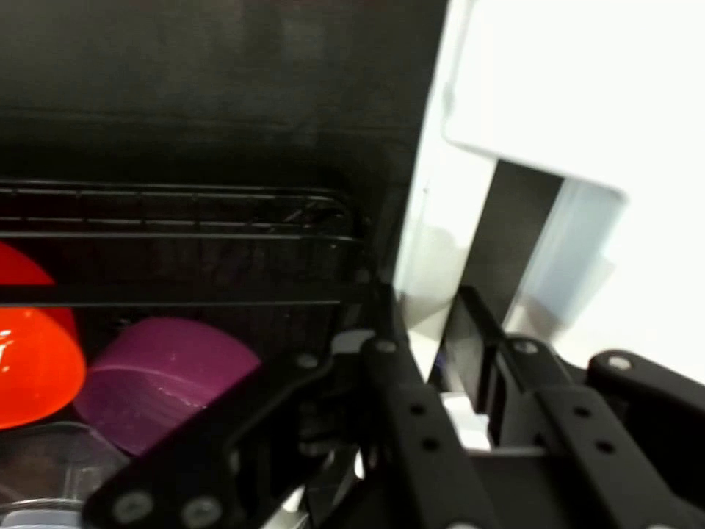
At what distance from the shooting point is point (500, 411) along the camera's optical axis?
13.0cm

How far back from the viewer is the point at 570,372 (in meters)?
0.128

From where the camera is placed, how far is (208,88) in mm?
270

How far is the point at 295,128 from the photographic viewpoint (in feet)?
0.970

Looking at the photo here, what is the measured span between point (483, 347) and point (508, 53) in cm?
6.9

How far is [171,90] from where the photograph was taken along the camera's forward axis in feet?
0.877

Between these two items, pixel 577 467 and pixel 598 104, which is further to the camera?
pixel 598 104

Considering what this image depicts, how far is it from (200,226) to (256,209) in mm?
36

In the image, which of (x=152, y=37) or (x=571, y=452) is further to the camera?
(x=152, y=37)

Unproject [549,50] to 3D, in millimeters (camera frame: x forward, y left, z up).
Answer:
(116, -41, 45)

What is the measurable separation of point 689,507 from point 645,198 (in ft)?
0.249

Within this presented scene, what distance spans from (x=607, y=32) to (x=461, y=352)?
8.9cm

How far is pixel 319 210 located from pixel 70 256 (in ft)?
0.468

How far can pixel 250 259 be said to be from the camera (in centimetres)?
31.3

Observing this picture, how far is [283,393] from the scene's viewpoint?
0.106m

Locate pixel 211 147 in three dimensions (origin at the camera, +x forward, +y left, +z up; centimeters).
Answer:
(29.5, 7.8, 6.5)

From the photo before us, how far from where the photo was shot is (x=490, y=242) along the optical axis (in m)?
0.391

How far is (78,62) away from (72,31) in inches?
0.58

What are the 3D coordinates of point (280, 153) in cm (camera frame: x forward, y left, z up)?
(30.6, 4.1, 6.3)

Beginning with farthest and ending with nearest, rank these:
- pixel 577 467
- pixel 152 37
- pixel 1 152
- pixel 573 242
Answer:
pixel 1 152, pixel 152 37, pixel 573 242, pixel 577 467

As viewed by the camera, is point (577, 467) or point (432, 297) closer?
point (577, 467)

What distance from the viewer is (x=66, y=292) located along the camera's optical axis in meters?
0.190

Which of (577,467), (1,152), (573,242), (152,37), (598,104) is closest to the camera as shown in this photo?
(577,467)
